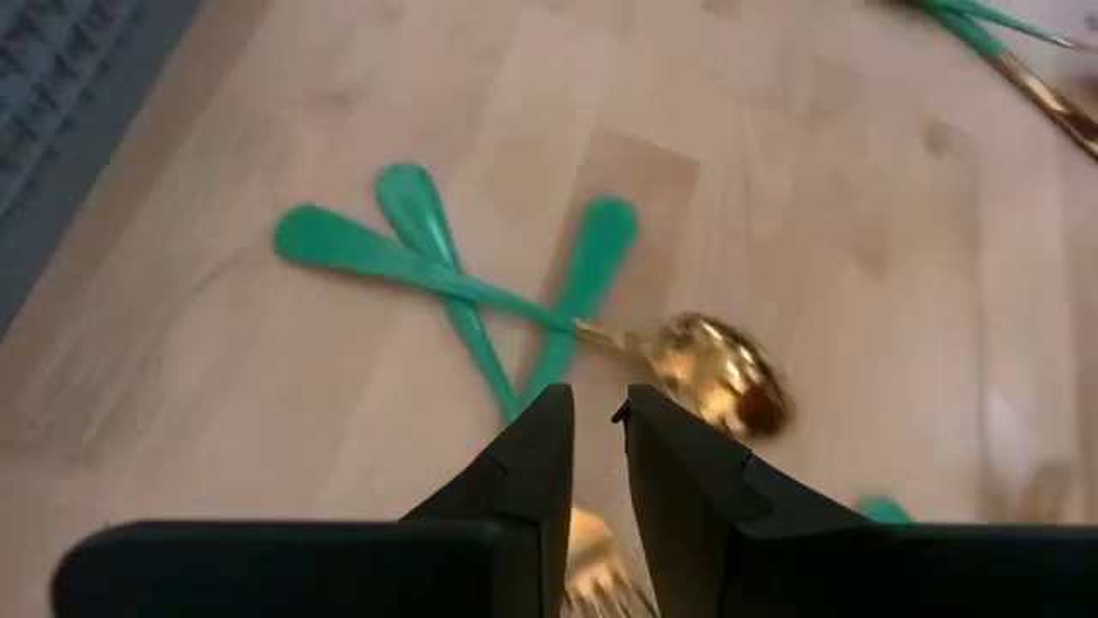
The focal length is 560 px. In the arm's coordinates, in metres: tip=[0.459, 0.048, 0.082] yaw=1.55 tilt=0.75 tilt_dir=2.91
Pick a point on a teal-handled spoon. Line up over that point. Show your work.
Teal-handled spoon: pixel (409, 199)
Where the gripper would land: (536, 463)
Error right in the image ≈ -0.050 m
Error up in the image ≈ 0.095 m
Image right, in the arm's axes = (cos(yaw), sin(yaw)) = (cos(1.55), sin(1.55)) = (0.021, 1.000)
Image up, in the arm's axes = (-sin(yaw), cos(yaw)) = (-1.000, 0.021)
Move = error right × image right + error up × image up = -0.050 × (0.021, 1.000) + 0.095 × (-1.000, 0.021) = (-0.096, -0.048) m
Goal = tip + move = (0.459, 0.048) + (-0.096, -0.048) = (0.363, 0.000) m
Length of the move = √((-0.096)² + (-0.048)²) = 0.107 m
Lined up to begin with (within 0.02 m)? 0.107 ≥ 0.02, so no
